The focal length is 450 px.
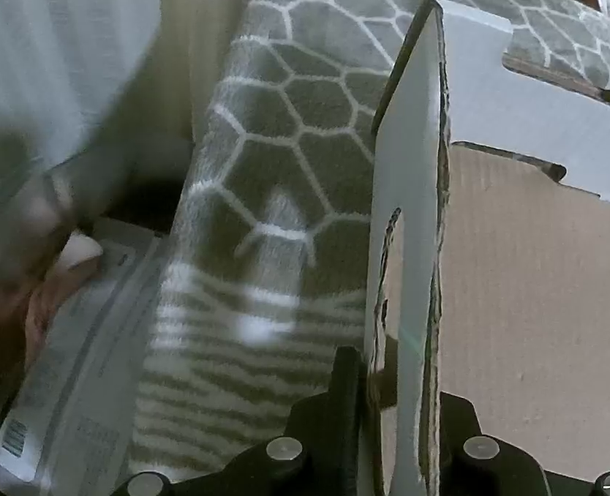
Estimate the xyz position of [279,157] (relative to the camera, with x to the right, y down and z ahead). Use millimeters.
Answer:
(-9, -31, 154)

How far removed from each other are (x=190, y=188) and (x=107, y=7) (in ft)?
0.739

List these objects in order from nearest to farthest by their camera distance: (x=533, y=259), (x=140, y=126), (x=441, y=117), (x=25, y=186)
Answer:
(x=441, y=117) < (x=533, y=259) < (x=25, y=186) < (x=140, y=126)

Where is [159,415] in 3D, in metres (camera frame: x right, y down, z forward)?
(-0.043, 0.047, 0.118)

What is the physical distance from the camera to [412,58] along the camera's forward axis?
116mm

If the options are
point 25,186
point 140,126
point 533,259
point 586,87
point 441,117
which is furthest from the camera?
point 140,126

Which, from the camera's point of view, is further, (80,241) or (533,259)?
(80,241)

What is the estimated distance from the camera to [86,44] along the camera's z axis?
294 mm

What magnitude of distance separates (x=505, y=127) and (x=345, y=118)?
5.9 centimetres

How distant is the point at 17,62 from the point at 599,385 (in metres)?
0.382

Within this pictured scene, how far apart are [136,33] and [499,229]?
313 mm

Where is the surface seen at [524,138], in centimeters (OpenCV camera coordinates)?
(7.5, -3.9, 14.1)

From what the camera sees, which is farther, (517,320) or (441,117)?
(517,320)

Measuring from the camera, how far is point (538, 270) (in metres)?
0.143

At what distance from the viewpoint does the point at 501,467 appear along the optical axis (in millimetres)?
66

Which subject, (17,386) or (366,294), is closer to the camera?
(366,294)

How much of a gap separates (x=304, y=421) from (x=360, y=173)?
3.71 inches

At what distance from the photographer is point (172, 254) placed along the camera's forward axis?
13.8cm

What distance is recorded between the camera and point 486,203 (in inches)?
5.97

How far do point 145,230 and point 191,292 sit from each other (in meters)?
0.364

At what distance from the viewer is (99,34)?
0.955 feet

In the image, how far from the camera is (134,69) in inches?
13.78

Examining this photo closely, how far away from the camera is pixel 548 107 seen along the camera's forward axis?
0.415ft
